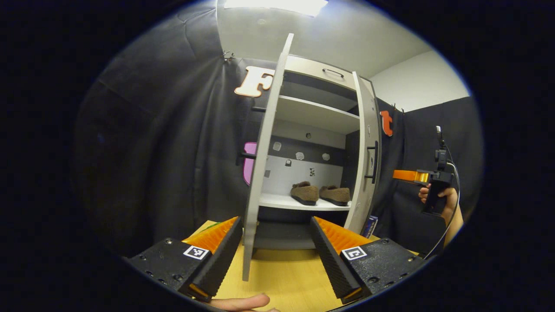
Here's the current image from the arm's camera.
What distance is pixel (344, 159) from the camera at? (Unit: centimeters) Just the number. 76
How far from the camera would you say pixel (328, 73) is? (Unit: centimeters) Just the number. 51
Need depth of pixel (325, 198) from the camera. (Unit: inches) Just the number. 23
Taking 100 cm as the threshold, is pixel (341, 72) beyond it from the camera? no
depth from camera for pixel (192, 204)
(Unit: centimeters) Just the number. 64
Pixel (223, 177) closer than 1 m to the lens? yes
